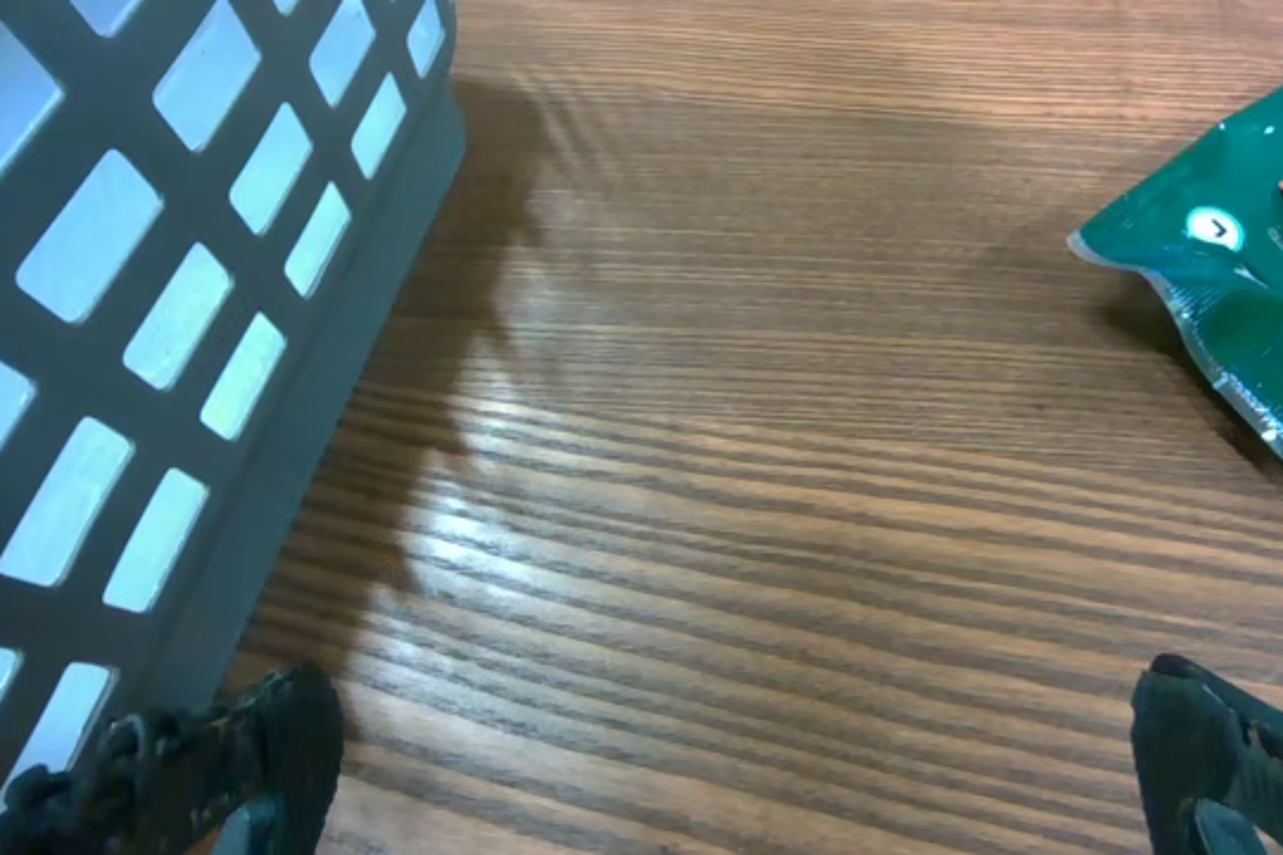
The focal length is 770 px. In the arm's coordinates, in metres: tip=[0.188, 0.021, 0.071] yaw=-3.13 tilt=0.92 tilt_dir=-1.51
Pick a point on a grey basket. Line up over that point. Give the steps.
Grey basket: pixel (224, 134)
Going straight down, the gripper lands at: (757, 750)
Offset right in the picture: about -0.094 m
Offset up in the picture: about 0.097 m
Picture right, in the arm's axes = (cos(yaw), sin(yaw)) = (cos(-3.13), sin(-3.13)) = (-1.000, -0.012)
Picture up, in the arm's axes = (-sin(yaw), cos(yaw)) = (0.012, -1.000)
Move = offset right * picture right + offset up * picture up = -0.094 * (-1.000, -0.012) + 0.097 * (0.012, -1.000) = (0.095, -0.096) m
New position = tip + move = (0.188, 0.021) + (0.095, -0.096) = (0.283, -0.075) m
Length of the move = sqrt(0.095^2 + (-0.096)^2) = 0.135 m
Already lined up (within 0.02 m)? 0.135 >= 0.02, so no
